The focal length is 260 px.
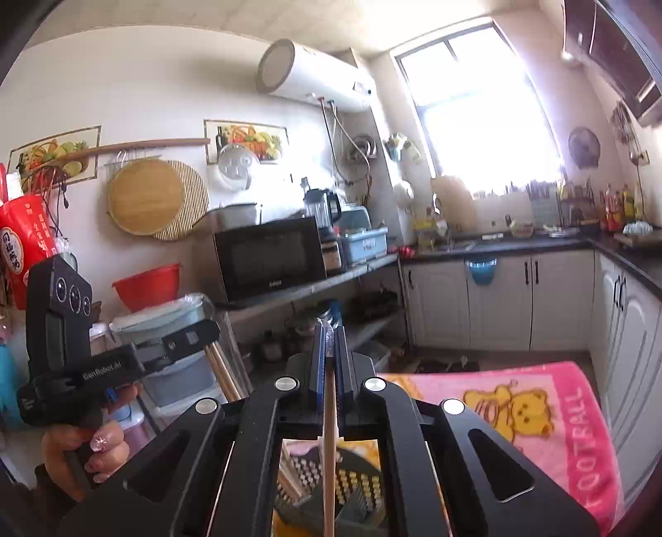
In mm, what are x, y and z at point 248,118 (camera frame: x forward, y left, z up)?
(1294, 487, 937)

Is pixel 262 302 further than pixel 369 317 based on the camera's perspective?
No

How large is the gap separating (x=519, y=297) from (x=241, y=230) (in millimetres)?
1417

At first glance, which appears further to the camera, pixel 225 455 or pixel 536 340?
pixel 536 340

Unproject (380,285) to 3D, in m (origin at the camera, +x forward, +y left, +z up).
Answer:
(1.787, -0.372, -0.098)

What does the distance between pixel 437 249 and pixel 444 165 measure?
0.842m

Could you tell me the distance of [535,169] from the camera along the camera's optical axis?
1300mm

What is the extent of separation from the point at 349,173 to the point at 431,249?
847 mm

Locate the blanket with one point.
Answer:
(558, 417)

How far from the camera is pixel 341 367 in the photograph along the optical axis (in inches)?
3.49

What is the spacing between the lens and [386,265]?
1.677 m

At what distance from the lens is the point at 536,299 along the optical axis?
1.036 meters

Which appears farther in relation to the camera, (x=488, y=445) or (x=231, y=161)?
(x=231, y=161)

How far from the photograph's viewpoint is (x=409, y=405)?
66mm

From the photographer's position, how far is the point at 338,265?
121.9 centimetres

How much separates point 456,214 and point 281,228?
1.464 meters

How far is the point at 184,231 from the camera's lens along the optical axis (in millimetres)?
1019

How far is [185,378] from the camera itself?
2.330 ft
